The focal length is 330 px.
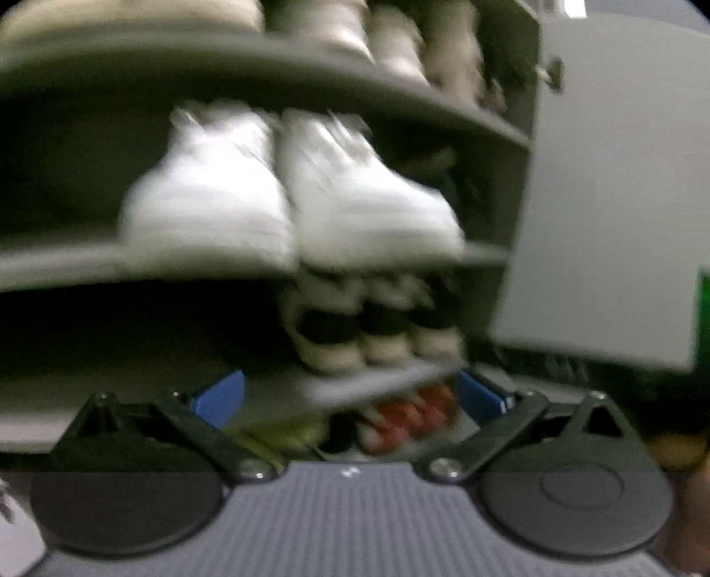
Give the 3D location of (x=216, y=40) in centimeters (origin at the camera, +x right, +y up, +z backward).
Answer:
(-10.0, 18.3, -16.8)

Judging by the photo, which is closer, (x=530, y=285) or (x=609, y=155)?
(x=609, y=155)

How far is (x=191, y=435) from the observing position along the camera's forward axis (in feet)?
0.229

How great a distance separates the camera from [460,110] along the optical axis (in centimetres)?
31.2

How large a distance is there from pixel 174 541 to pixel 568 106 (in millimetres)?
534

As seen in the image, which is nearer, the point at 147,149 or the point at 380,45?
the point at 380,45

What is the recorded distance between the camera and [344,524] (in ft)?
0.151

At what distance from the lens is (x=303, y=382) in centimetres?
39.1

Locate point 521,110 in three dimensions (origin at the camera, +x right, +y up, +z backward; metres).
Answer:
(0.250, 0.278, -0.397)

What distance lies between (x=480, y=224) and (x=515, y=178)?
3.61 inches

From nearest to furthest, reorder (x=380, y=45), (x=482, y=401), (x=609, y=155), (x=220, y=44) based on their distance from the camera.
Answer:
(x=482, y=401), (x=220, y=44), (x=380, y=45), (x=609, y=155)

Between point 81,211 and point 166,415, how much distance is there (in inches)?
20.01

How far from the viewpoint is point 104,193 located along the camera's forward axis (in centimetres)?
38.9

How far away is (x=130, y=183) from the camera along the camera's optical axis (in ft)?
1.342

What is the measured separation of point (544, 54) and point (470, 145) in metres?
0.209

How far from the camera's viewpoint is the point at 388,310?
41.3cm

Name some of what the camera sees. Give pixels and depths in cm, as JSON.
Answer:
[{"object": "open cabinet door", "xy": [612, 199], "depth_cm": 31.6}]

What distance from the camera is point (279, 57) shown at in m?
0.199
